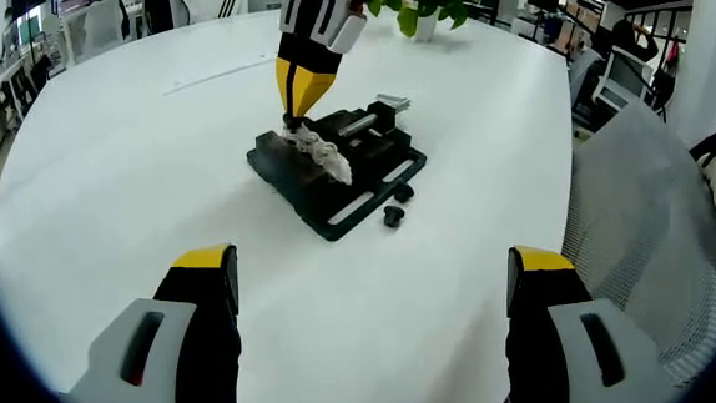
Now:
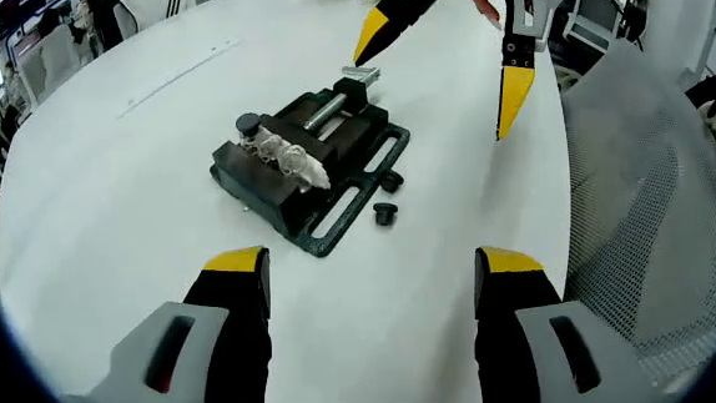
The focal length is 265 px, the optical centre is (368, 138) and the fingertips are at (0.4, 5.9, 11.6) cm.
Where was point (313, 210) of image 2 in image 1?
[333, 201]
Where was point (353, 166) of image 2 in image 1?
[373, 174]
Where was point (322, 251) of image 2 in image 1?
[332, 236]
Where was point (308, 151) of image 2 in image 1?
[339, 150]
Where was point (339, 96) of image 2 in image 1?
[371, 116]
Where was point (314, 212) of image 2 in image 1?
[334, 203]
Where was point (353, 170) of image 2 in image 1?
[372, 177]
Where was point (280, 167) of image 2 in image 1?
[313, 158]
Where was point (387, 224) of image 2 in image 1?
[393, 225]
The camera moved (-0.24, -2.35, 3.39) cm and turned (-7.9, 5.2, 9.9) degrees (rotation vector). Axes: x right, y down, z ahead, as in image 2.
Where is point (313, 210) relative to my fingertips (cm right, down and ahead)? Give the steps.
In image 1: (333, 201)
Lens distortion: small
Corrected for the turn = (333, 201) rotated by (7.9, -5.2, -9.9) degrees = (318, 171)
Disparity in y = 171 - 210 = -39 px
Pixels from centre = 171 - 138 = 33 px
Depth = (focal length * move down - pixels from centre * move ahead) / disparity = (265 * (-2.35) - 33 * 3.39) / (-39) = (-622.75 - 111.87) / (-39) = -734.62 / (-39) = 18.8 cm
Right of the camera ~ -4.1 cm
Down from the camera ~ 5.3 cm
From the fingertips = (right, down, depth) - fingertips = (-4.1, 5.3, 18.8) - (0.4, 5.9, 11.6) = (-4.5, -0.6, 7.2) cm
Would closing now pinch that exact spot? no
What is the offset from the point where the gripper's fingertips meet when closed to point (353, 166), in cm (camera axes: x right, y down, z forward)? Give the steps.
In image 1: (373, 174)
Lens distortion: small
Corrected for the turn = (373, 174) rotated by (7.9, -5.2, -9.9) degrees = (352, 138)
Disparity in y = 138 - 166 = -28 px
Pixels from centre = 138 - 138 = 0 px
Depth = (focal length * move down - pixels from centre * move ahead) / disparity = (265 * (-2.35) - 0 * 3.39) / (-28) = (-622.75 - 0) / (-28) = -622.75 / (-28) = 22.2 cm
Right of the camera = (x - centre x) * depth / focal length = (353 - 368) * 22.2 / 265 = -1.3 cm
Down from the camera = (y - centre y) * depth / focal length = (166 - 138) * 22.2 / 265 = 2.3 cm
From the fingertips = (right, down, depth) - fingertips = (-1.3, 2.3, 22.2) - (0.4, 5.9, 11.6) = (-1.7, -3.6, 10.6) cm
Would closing now pinch that exact spot? no
